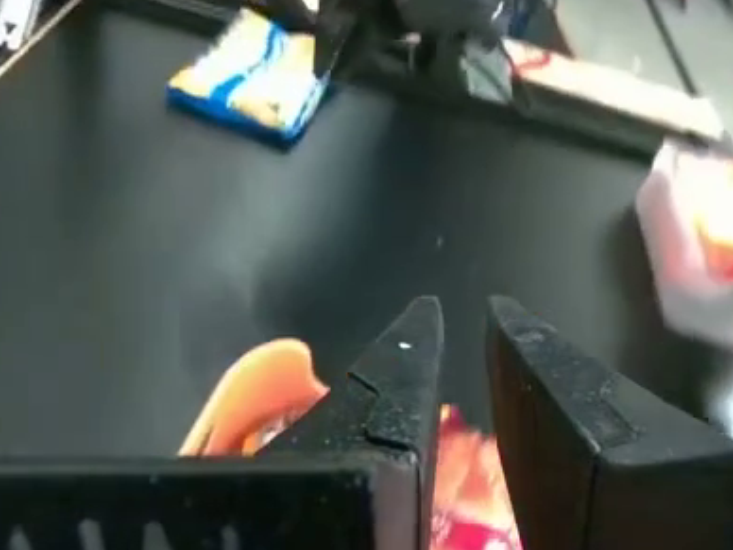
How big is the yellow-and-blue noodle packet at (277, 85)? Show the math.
Actual size ≈ 10.6 cm
Edges: (204, 54), (320, 103)
Size in the image = √((320 − 204)² + (103 − 54)²) = 126 px
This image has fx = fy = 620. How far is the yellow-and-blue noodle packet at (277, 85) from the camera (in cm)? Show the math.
Distance from the camera = focal length × actual size / size in the image = 620 × 10.6 / 126 = 52.2 cm
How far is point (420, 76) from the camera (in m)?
0.633
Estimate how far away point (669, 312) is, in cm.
50.5
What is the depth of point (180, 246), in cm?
41.3
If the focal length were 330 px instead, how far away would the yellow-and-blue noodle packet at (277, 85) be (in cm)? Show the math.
Distance from the camera = focal length × actual size / size in the image = 330 × 10.6 / 126 = 27.8 cm
